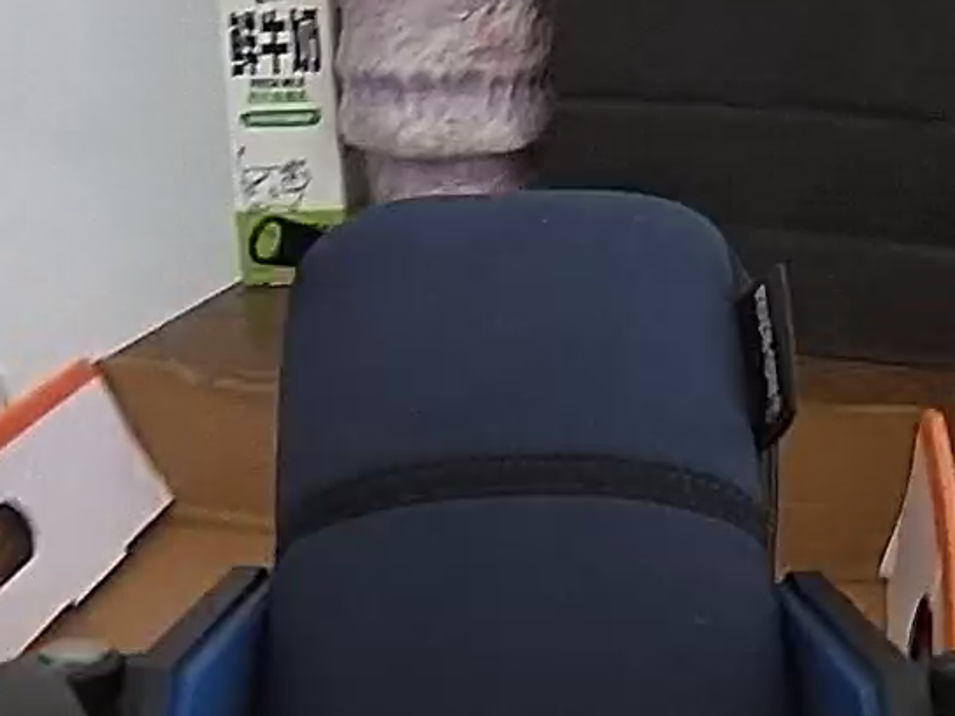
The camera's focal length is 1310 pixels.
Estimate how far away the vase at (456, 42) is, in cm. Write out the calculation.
True span ≈ 12.2 cm
Opposite edges: (337, 45), (551, 40)
Span in the image = √((551 − 337)² + (45 − 40)²) = 214 px
Depth = focal length × true span ÷ span in the image = 1310 × 12.2 ÷ 214 = 74.7 cm
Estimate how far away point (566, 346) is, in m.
0.145
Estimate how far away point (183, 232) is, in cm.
96.7
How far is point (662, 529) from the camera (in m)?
0.128
